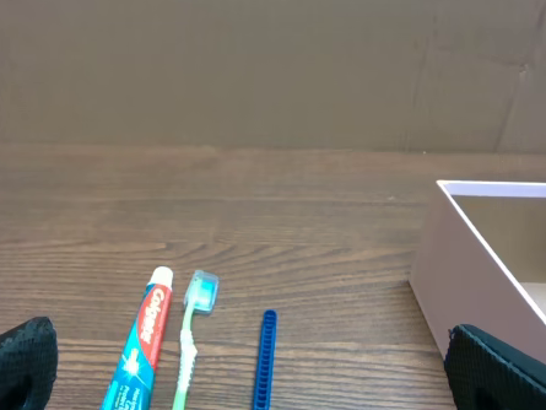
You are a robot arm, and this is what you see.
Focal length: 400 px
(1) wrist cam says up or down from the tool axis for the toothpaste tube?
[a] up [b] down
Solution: [b] down
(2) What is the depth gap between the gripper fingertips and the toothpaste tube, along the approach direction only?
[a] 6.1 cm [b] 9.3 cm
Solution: [b] 9.3 cm
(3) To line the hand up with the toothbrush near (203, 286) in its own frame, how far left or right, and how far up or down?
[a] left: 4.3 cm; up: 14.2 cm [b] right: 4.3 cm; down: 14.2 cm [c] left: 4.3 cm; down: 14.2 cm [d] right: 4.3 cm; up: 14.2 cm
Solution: [c] left: 4.3 cm; down: 14.2 cm
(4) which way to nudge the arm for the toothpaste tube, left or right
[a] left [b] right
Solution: [a] left
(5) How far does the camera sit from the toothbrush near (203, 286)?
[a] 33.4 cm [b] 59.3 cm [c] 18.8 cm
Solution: [a] 33.4 cm
